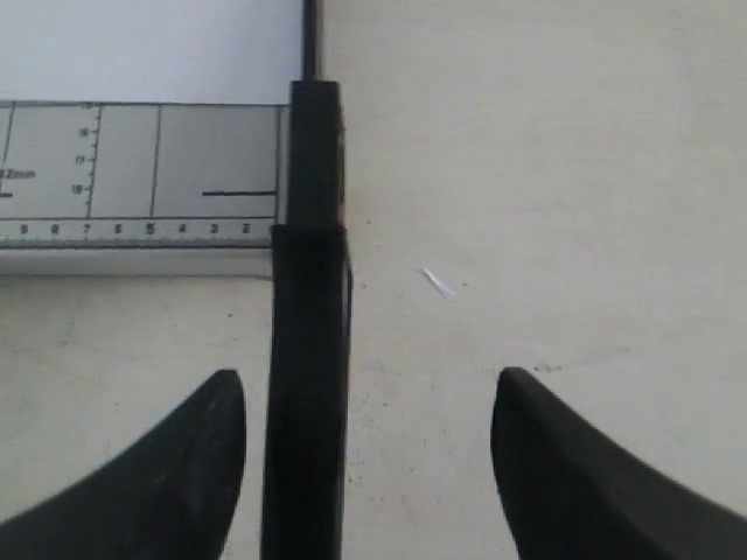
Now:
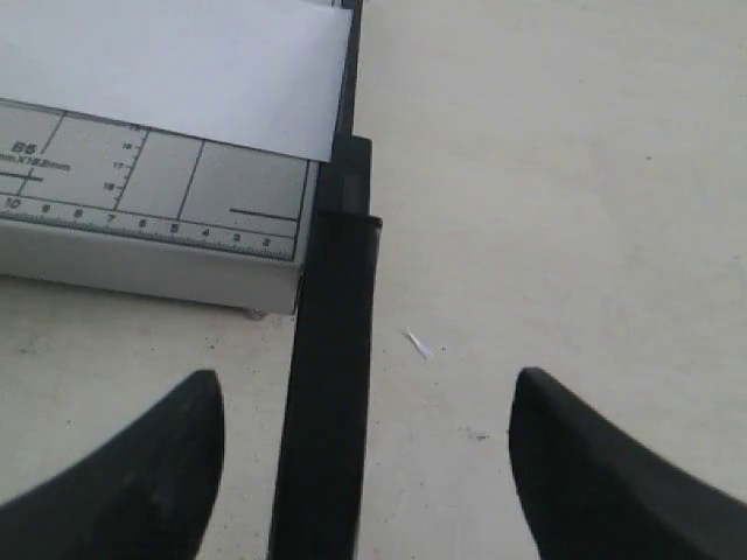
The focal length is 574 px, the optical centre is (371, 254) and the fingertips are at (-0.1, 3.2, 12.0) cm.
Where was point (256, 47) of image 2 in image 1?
out of view
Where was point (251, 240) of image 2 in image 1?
[230, 229]
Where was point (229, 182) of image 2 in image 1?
[196, 158]
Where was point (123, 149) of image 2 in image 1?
[80, 138]
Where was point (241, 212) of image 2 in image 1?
[214, 195]
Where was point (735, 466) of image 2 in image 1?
out of view
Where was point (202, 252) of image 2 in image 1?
[180, 251]
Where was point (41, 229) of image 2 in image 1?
[24, 253]
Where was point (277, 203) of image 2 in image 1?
[251, 175]
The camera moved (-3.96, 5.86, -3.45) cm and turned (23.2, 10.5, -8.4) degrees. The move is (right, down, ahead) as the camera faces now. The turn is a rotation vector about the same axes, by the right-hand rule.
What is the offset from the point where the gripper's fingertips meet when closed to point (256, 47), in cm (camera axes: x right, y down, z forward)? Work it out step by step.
Match in image 1: out of view, so can't triangulate
Estimated depth ≈ 26.1 cm
Right of the camera = (x - centre x) * depth / focal length = (256 - 371) * 26.1 / 574 = -5.2 cm
Down from the camera = (y - centre y) * depth / focal length = (47 - 254) * 26.1 / 574 = -9.4 cm
From the fingertips = (right, down, depth) - fingertips = (-5.2, -9.4, 26.1) - (-0.1, 3.2, 12.0) = (-5.1, -12.6, 14.1) cm
Would closing now pinch that exact spot? no
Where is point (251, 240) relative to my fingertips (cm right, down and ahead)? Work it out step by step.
Match in image 1: (230, 229)
Lens distortion: small
Corrected for the turn = (230, 229) rotated by (-23.2, -10.5, 8.4) degrees = (85, 445)
Disparity in y = 445 - 240 = 205 px
Pixels from centre = 445 - 254 = 191 px
Depth = (focal length * move down - pixels from centre * move ahead) / disparity = (574 * 5.86 - 191 * (-3.45)) / 205 = (3363.64 - (-658.95)) / 205 = 4022.59 / 205 = 19.6 cm
Right of the camera = (x - centre x) * depth / focal length = (251 - 371) * 19.6 / 574 = -4.1 cm
Down from the camera = (y - centre y) * depth / focal length = (240 - 254) * 19.6 / 574 = -0.5 cm
From the fingertips = (right, down, depth) - fingertips = (-4.1, -0.5, 19.6) - (-0.1, 3.2, 12.0) = (-4.0, -3.7, 7.6) cm
Would closing now pinch that exact spot? no
